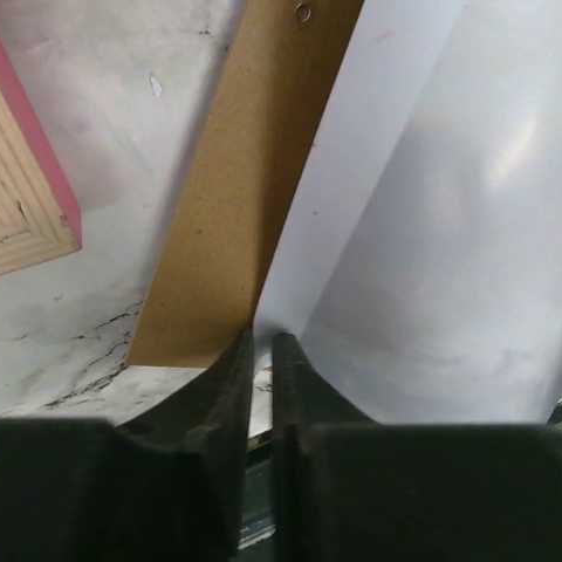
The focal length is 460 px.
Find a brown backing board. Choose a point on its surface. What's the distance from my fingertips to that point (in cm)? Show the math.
Where the fingertips would meet: at (266, 344), depth ≈ 14.9 cm
Brown backing board: at (285, 59), depth ≈ 10.3 cm
Ahead = object depth - fingertip depth = 10.3 - 14.9 = -4.6 cm
Right of the fingertips ≈ 0.6 cm
Down from the fingertips ≈ -7.0 cm
Total distance = √(ahead² + right² + down²) = √((-4.6)² + 0.6² + (-7.0)²) = 8.4 cm
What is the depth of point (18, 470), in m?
0.032
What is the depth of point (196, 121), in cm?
10.8
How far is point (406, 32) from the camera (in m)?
0.107
